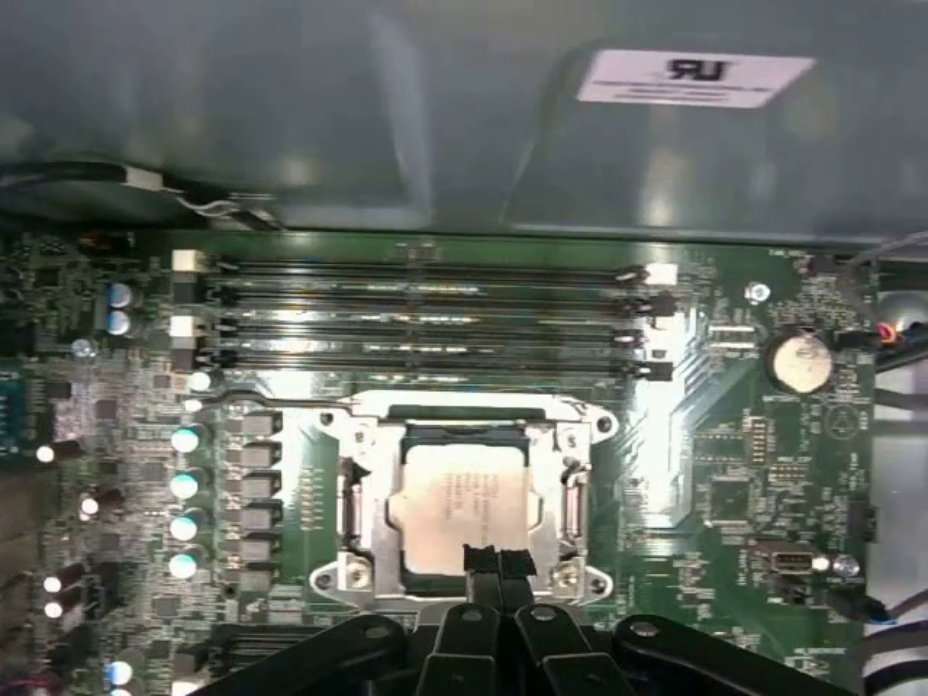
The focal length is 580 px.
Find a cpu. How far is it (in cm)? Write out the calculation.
Pixel: (460, 506)
Edge pixels: (387, 509), (527, 509)
Span in the image = 527 - 387 = 140 px
Real span ≈ 4.6 cm
Distance = focal length · real span / span in the image = 580 · 4.6 / 140 = 19.1 cm
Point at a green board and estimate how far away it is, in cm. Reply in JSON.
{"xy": [754, 480], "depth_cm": 20.0}
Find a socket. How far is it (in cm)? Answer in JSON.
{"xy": [464, 405], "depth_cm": 19.5}
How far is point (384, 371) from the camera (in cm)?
19.5
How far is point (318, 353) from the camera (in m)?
0.194
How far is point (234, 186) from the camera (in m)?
0.162
